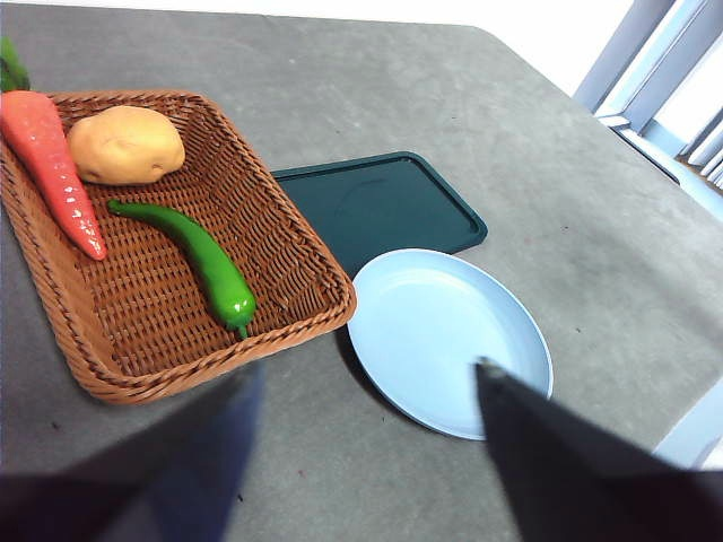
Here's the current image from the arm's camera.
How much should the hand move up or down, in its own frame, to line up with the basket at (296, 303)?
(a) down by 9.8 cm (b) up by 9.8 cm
a

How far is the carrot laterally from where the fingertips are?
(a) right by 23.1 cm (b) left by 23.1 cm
b

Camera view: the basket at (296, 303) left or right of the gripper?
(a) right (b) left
b

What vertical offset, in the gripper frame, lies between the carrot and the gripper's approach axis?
up by 1.4 cm

